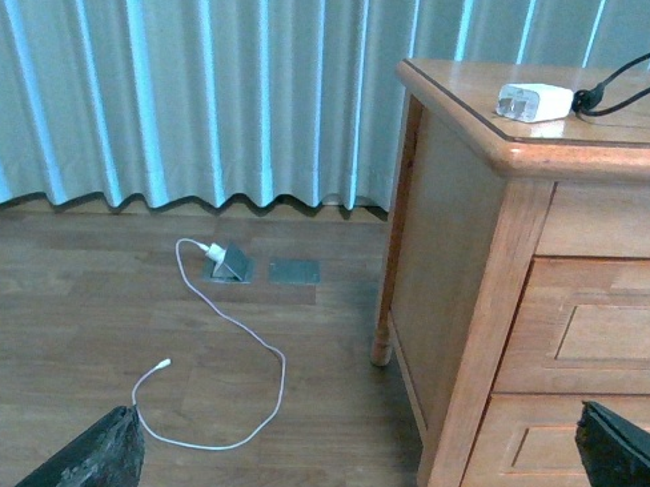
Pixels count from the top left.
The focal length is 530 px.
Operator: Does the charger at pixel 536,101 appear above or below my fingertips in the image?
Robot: above
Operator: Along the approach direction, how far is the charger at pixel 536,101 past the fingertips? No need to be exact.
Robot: 35 cm
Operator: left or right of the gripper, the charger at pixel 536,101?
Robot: right
